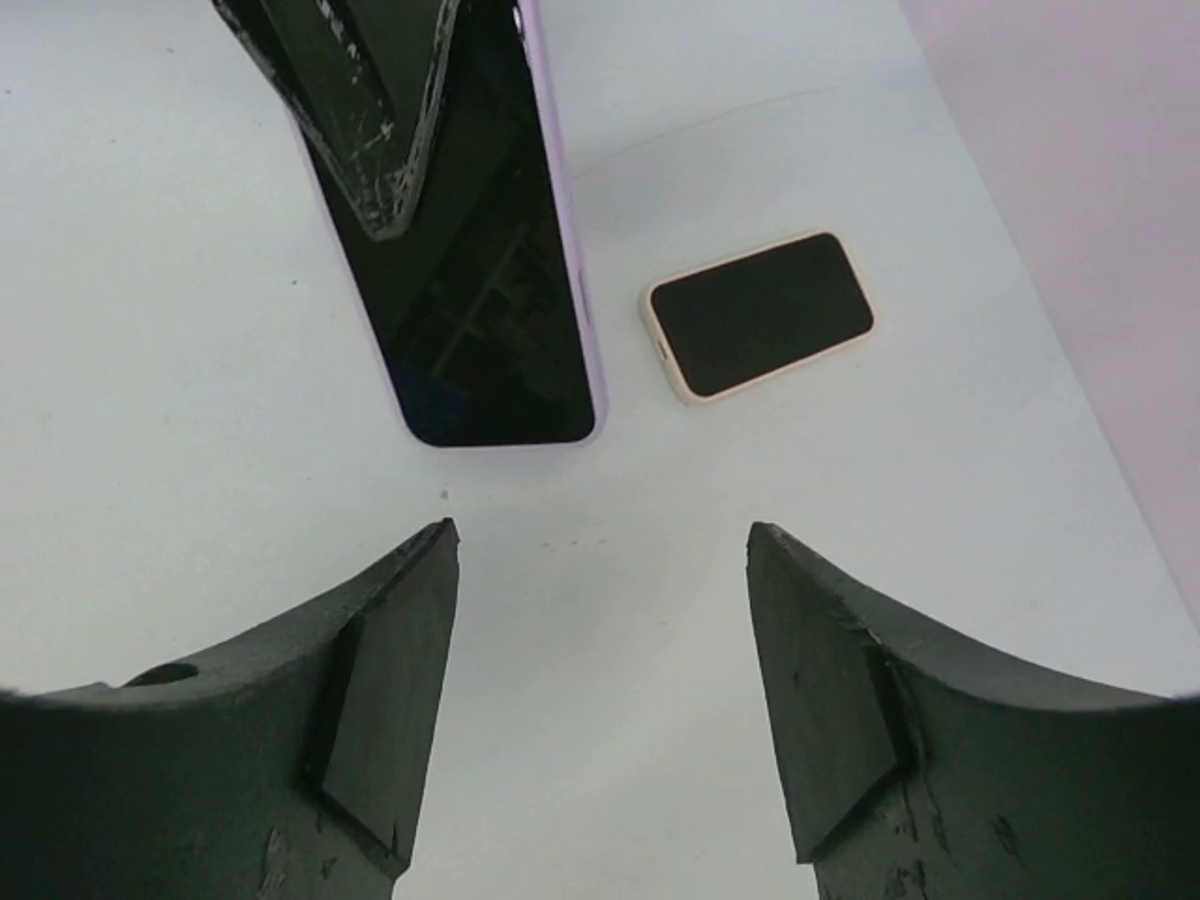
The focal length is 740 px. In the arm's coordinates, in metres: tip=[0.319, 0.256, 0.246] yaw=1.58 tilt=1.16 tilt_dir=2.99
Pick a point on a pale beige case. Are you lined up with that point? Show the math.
Pale beige case: at (677, 379)
Where the gripper would land if lowered vertically: (449, 594)
Error right in the picture ≈ 0.117 m
Error up in the picture ≈ 0.119 m
Picture right, in the arm's axes = (cos(yaw), sin(yaw)) = (cos(1.58), sin(1.58)) = (-0.009, 1.000)
Picture up, in the arm's axes = (-sin(yaw), cos(yaw)) = (-1.000, -0.009)
Move = error right × picture right + error up × picture up = 0.117 × (-0.009, 1.000) + 0.119 × (-1.000, -0.009) = (-0.120, 0.116) m
Goal = tip + move = (0.319, 0.256) + (-0.120, 0.116) = (0.199, 0.372) m
Distance to move = √((-0.120)² + 0.116²) = 0.167 m
Lined up (within 0.02 m)? 0.167 ≥ 0.02, so no
